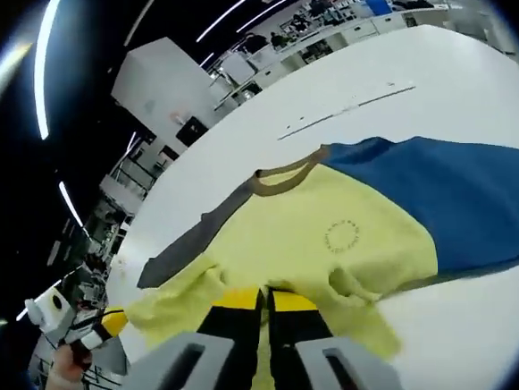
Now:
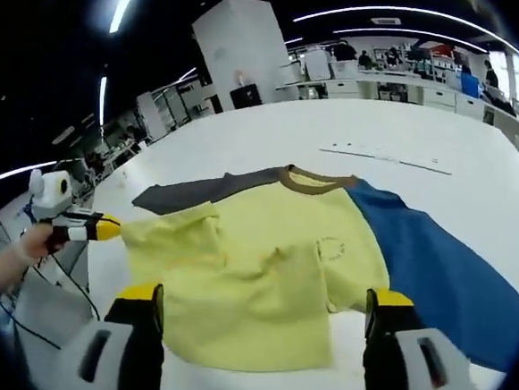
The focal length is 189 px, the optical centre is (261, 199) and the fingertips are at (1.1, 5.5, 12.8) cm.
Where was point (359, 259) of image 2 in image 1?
[379, 229]
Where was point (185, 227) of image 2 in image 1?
[188, 289]
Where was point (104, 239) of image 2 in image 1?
[118, 332]
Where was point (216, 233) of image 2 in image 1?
[221, 282]
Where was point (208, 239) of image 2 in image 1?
[215, 291]
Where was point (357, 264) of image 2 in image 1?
[380, 235]
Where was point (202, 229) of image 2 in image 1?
[205, 283]
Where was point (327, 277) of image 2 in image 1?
[354, 271]
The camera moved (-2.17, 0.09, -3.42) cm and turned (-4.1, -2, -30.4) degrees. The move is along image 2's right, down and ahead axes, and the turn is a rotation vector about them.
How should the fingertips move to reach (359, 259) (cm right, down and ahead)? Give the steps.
Match in image 1: (379, 229)
Lens distortion: too large to triangulate
Estimated depth ~ 16.4 cm
Right of the camera ~ 9.8 cm
Down from the camera ~ 6.1 cm
From the fingertips = (right, down, depth) - fingertips = (9.8, 6.1, 16.4) - (1.1, 5.5, 12.8) = (8.7, 0.6, 3.6) cm
Would closing now pinch that exact spot? no
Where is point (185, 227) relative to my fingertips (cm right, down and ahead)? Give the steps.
Match in image 1: (188, 289)
Lens distortion: too large to triangulate
Estimated depth ~ 25.1 cm
Right of the camera ~ -10.8 cm
Down from the camera ~ 4.0 cm
From the fingertips = (right, down, depth) - fingertips = (-10.8, 4.0, 25.1) - (1.1, 5.5, 12.8) = (-11.9, -1.5, 12.3) cm
Would closing now pinch that exact spot? no
